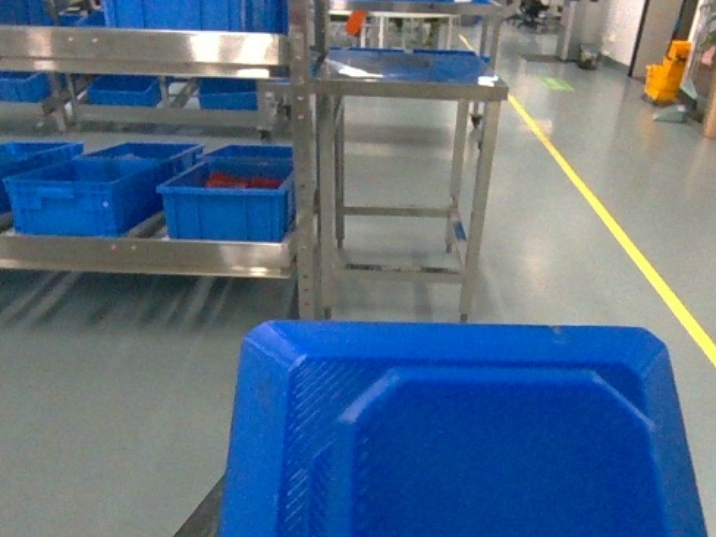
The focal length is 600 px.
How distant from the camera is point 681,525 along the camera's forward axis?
2.36 inches

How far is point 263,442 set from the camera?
6.7cm

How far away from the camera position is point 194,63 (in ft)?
4.86

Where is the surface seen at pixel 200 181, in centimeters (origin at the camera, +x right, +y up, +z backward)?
(-52.2, 28.7, -200.9)

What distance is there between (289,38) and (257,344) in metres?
1.62

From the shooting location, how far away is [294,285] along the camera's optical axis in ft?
7.41

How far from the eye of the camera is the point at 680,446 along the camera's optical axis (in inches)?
2.49

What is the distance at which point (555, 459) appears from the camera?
62mm

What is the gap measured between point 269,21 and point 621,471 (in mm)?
1850

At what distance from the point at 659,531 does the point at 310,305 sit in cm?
189.9

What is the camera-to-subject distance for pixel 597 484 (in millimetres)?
62

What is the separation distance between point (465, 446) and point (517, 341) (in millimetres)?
14

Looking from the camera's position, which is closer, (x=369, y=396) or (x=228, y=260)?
(x=369, y=396)

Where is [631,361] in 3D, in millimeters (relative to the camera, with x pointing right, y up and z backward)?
(31, -10, -65)

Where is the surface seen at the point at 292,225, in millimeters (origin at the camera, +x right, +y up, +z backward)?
(-201, 131, -1852)

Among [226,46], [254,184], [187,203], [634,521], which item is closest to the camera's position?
[634,521]

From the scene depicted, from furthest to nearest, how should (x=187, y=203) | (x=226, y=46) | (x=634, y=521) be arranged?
(x=187, y=203) > (x=226, y=46) > (x=634, y=521)

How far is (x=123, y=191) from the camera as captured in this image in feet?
5.84

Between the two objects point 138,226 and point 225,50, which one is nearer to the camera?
point 225,50

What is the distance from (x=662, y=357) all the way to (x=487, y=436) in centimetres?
2.4

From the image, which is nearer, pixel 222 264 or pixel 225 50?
pixel 225 50

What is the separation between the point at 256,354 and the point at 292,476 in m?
0.01

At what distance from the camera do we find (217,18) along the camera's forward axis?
1.45 meters
